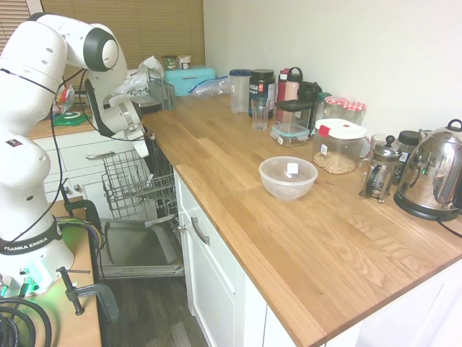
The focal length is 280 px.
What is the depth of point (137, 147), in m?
1.127
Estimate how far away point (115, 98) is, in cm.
110.3
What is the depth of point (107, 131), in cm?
104.0
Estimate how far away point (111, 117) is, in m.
1.032
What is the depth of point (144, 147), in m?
1.134
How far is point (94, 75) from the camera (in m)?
0.851
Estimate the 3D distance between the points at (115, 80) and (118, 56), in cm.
7.4
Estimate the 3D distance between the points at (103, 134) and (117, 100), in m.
0.152
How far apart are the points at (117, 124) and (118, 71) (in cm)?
22.9
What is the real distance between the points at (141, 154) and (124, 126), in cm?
12.8
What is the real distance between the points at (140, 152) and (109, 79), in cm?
33.5
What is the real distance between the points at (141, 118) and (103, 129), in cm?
14.3
